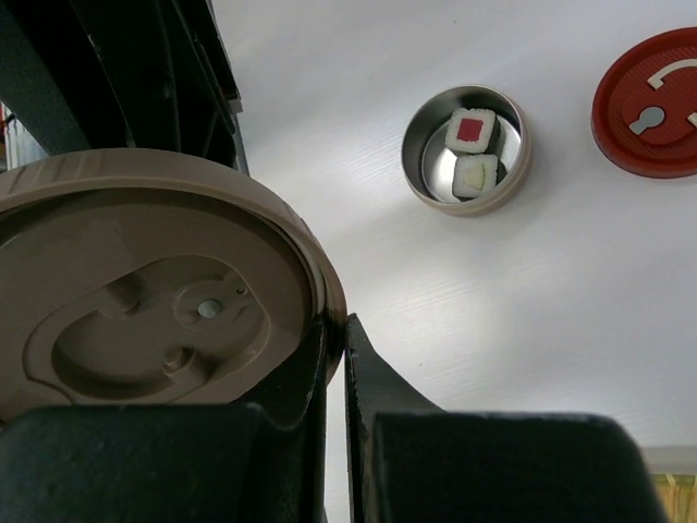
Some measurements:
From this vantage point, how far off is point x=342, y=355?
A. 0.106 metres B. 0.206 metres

A

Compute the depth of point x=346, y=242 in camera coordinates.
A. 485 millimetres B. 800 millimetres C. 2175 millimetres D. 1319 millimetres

A

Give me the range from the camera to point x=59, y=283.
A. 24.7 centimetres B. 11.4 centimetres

B

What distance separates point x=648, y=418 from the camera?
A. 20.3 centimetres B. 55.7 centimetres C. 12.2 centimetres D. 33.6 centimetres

D

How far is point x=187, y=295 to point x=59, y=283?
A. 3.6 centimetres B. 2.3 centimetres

A

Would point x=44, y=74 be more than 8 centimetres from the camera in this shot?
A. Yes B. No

A

